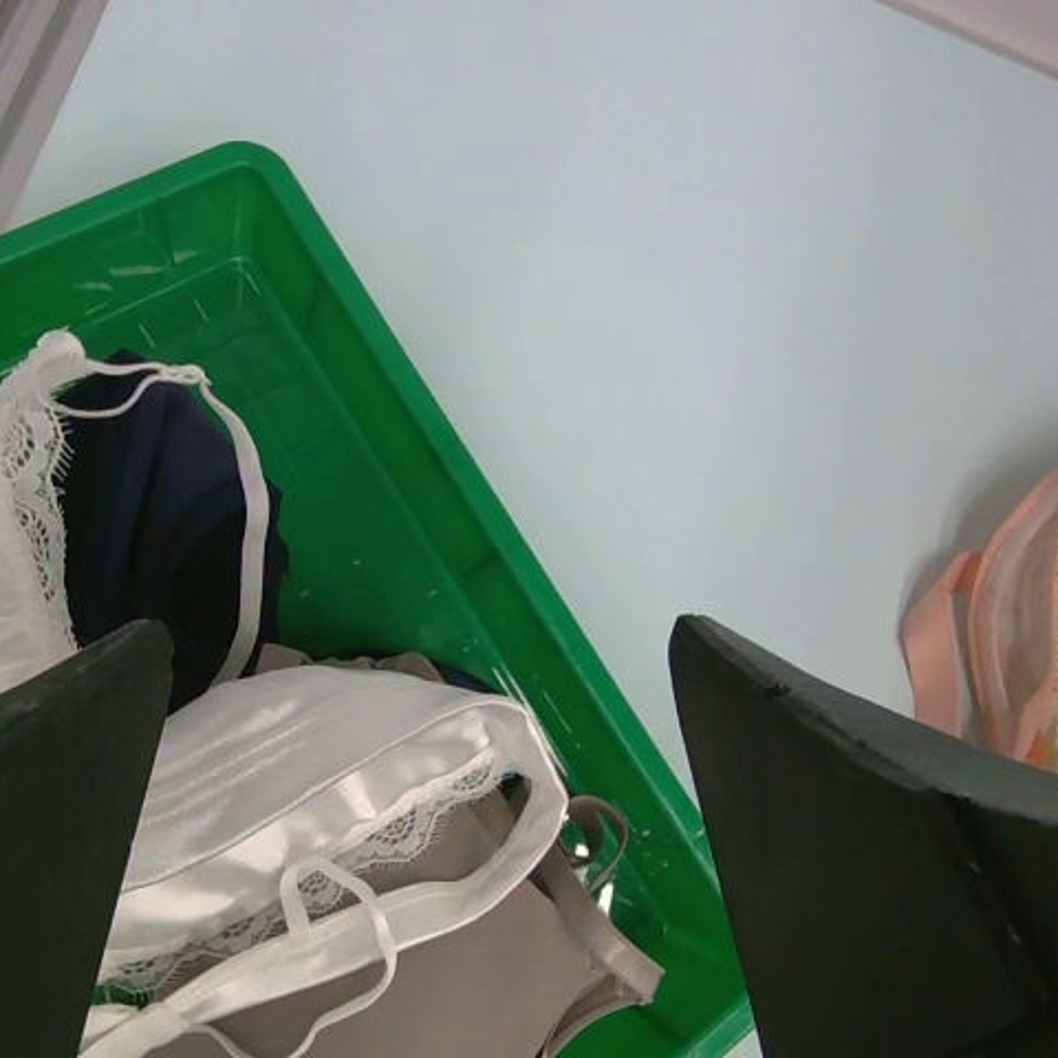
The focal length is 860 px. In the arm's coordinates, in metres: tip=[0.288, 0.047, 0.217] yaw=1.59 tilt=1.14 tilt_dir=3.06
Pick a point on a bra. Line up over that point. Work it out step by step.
Bra: pixel (311, 776)
Going straight down, the gripper lands at: (364, 676)
Error right in the image: about -0.013 m
Error up in the image: about -0.025 m
Image right, in the arm's axes = (cos(yaw), sin(yaw)) = (cos(1.59), sin(1.59)) = (-0.019, 1.000)
Image up, in the arm's axes = (-sin(yaw), cos(yaw)) = (-1.000, -0.019)
Move = error right * image right + error up * image up = -0.013 * (-0.019, 1.000) + (-0.025) * (-1.000, -0.019) = (0.025, -0.013) m
New position = tip + move = (0.288, 0.047) + (0.025, -0.013) = (0.313, 0.034) m
Distance to move = sqrt(0.025^2 + (-0.013)^2) = 0.028 m
Lined up before moving (within 0.02 m)? 0.028 >= 0.02, so no
